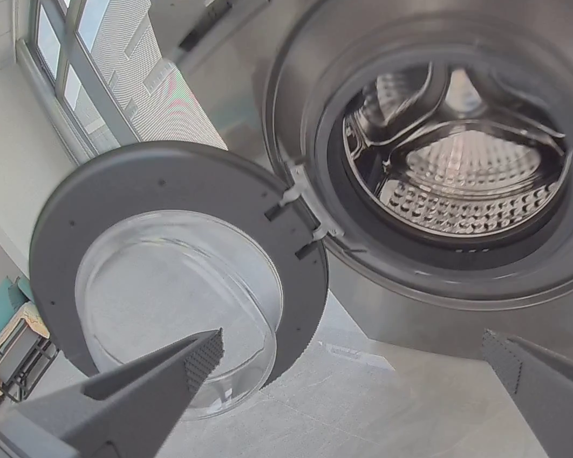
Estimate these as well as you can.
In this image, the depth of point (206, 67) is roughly 13.0 inches.
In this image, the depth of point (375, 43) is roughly 7.9 inches.
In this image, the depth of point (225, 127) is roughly 15.8 inches.
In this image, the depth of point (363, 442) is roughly 20.6 inches.
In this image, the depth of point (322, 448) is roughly 22.2 inches.
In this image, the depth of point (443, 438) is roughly 17.0 inches.
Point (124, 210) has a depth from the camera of 13.0 inches.
